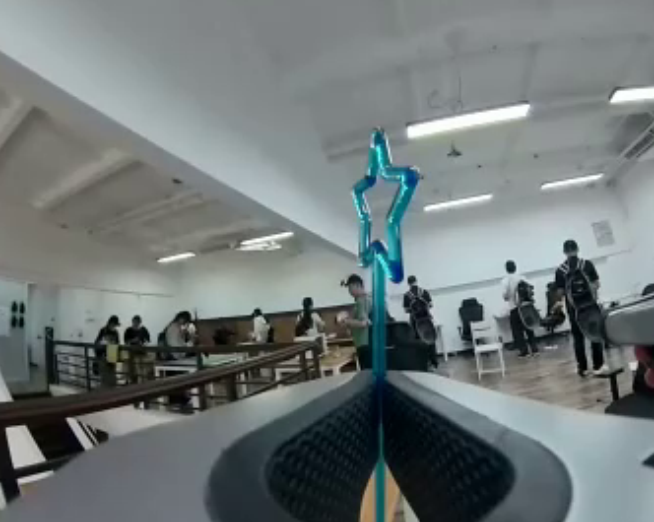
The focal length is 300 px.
nearer the camera? point (x=337, y=353) or point (x=513, y=50) -> point (x=513, y=50)
nearer the camera? point (x=530, y=166) or point (x=471, y=284) -> point (x=530, y=166)
nearer the camera? point (x=316, y=8) or point (x=119, y=371) -> point (x=316, y=8)
Depth of point (x=601, y=381) from the viewer? Report lengths in m. -> 2.22
Point (x=471, y=284) is how far from point (x=601, y=381)? Report lengths in m. -> 3.04
How distant is point (x=316, y=8) from point (x=119, y=371)? Report lengths in m. -> 5.16
